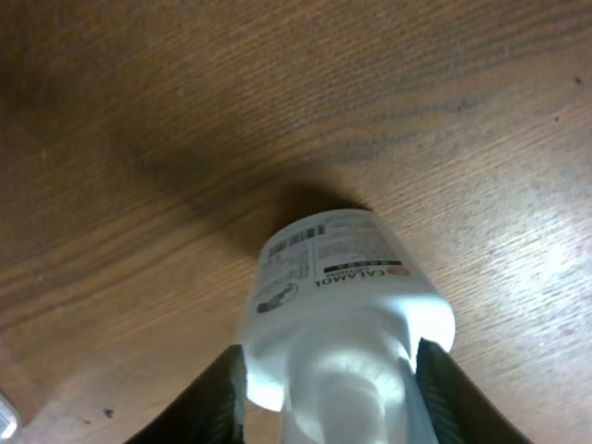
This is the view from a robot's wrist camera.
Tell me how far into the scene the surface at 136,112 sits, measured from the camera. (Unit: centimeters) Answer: 17.8 centimeters.
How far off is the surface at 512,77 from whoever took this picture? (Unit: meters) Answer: Its depth is about 0.172 meters.
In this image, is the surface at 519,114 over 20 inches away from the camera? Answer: no
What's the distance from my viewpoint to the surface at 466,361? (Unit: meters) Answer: Estimated at 0.214 meters.
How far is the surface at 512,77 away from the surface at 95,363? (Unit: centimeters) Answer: Estimated: 24.8 centimeters.
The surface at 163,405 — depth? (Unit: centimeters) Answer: Close to 22.2 centimeters.
